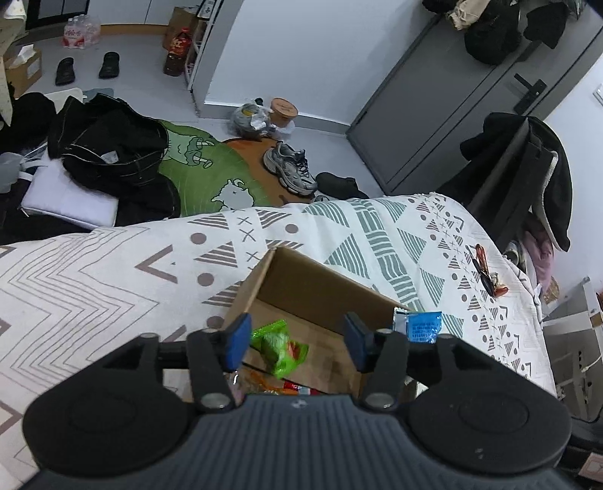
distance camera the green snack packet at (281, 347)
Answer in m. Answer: 0.231m.
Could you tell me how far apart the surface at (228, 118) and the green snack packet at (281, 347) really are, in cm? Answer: 123.0cm.
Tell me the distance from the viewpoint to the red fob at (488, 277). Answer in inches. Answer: 21.2in.
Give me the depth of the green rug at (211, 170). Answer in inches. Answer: 38.6in.
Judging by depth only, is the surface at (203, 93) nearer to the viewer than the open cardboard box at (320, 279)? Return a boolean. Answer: False
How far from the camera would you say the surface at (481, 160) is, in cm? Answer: 75.0cm.
